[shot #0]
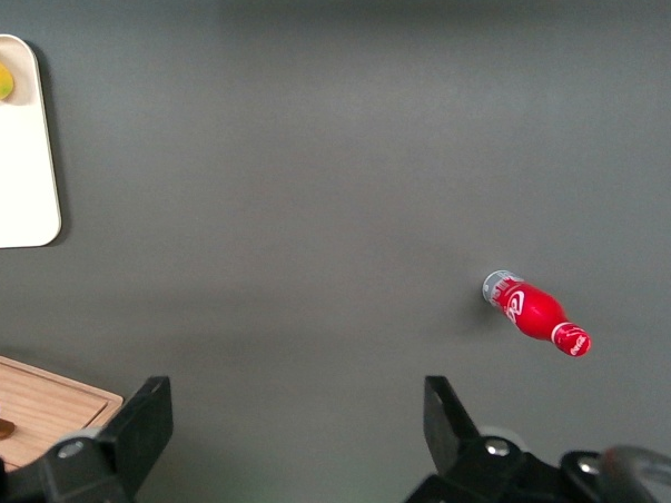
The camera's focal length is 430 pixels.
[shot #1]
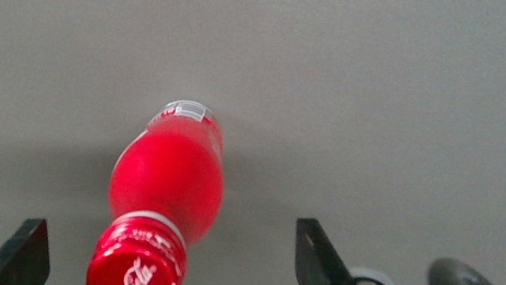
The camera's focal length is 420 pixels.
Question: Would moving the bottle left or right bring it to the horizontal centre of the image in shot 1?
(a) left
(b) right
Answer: b

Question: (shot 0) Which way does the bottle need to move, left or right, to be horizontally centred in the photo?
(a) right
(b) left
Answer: b

